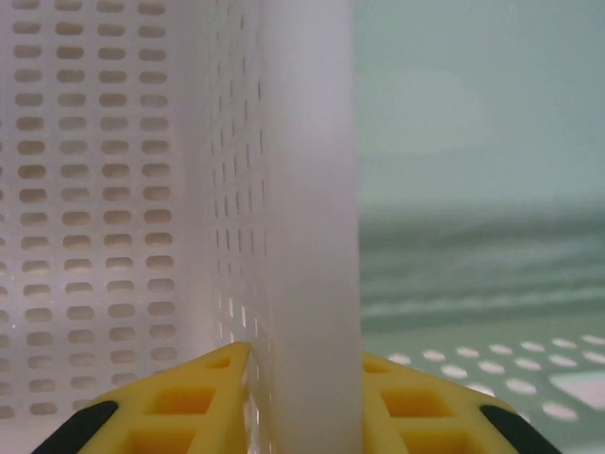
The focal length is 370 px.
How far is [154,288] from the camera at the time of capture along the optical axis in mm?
153

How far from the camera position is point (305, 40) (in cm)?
6.3

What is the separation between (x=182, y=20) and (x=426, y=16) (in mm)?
109

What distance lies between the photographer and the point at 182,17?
0.15 m

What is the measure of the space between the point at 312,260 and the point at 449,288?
12.9cm

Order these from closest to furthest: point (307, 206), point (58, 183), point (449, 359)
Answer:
point (307, 206) < point (58, 183) < point (449, 359)

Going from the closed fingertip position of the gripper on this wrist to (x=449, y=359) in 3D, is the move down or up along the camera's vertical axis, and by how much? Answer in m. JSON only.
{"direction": "down", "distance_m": 0.025}

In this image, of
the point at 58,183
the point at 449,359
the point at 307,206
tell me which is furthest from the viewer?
the point at 449,359

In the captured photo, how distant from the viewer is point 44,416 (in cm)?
15.1

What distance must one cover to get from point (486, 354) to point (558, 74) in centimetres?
14.0

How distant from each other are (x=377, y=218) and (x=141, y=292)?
0.11m

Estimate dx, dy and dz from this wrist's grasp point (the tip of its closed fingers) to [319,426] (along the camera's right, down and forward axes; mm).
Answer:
(3, 0, -30)

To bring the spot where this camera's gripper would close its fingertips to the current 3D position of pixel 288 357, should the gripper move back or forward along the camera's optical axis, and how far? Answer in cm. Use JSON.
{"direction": "back", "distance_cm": 2.9}

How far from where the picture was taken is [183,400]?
73 mm

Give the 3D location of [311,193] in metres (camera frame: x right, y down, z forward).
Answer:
(0.003, -0.006, 0.066)

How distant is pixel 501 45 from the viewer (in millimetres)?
176

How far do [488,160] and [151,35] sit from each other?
0.16m

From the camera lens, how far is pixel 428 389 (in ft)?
0.23

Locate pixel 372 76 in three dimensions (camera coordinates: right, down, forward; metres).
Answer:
(0.035, -0.070, 0.167)

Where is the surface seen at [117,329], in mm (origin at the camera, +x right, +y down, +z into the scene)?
(-73, 41, 152)

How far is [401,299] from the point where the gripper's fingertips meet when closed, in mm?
90

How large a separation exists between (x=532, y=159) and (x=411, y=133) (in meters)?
0.06

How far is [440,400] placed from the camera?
0.224 ft

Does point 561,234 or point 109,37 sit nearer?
point 109,37

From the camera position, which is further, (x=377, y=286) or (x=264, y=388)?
(x=377, y=286)

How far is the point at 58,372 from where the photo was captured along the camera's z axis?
0.15m

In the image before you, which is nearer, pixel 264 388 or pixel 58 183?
pixel 264 388
